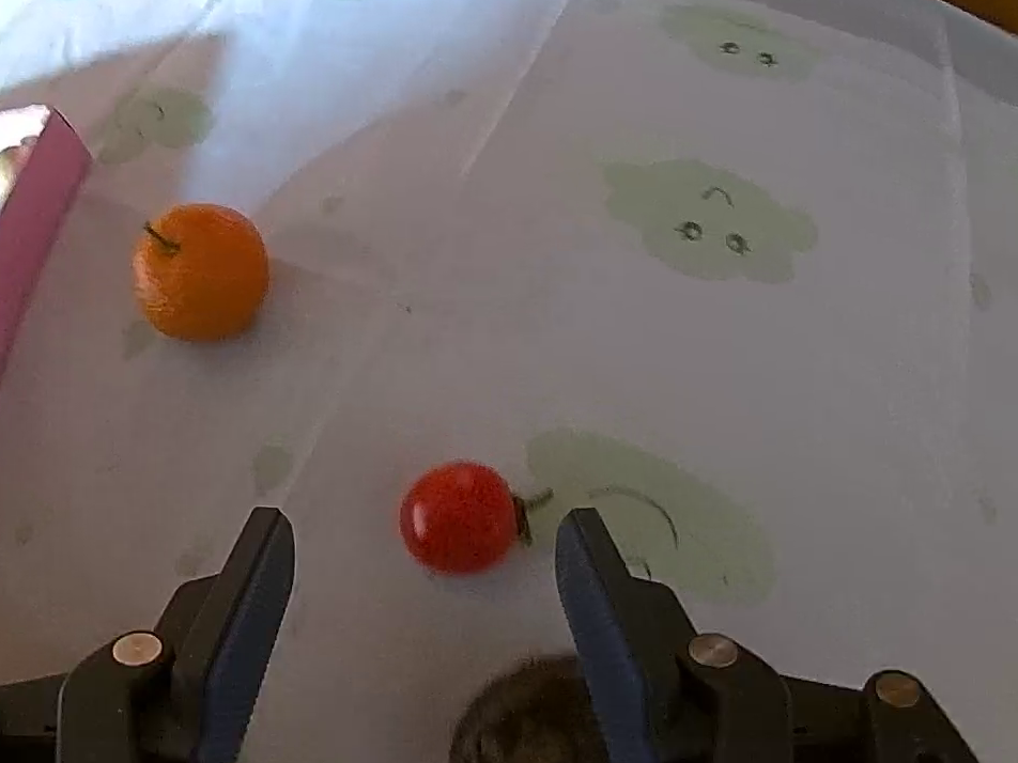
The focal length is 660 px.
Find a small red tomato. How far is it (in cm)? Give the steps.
Pixel: (458, 510)
Edge pixels: (400, 517), (521, 517)
Size in pixels = 521 - 400 = 121 px
Physical size ≈ 2.6 cm
Depth = focal length * physical size / size in pixels = 660 * 2.6 / 121 = 14.2 cm
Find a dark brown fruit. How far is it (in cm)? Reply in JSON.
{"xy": [529, 761], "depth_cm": 10.7}
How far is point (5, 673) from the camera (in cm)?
14.7
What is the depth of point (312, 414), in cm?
17.3
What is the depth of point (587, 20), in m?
0.229
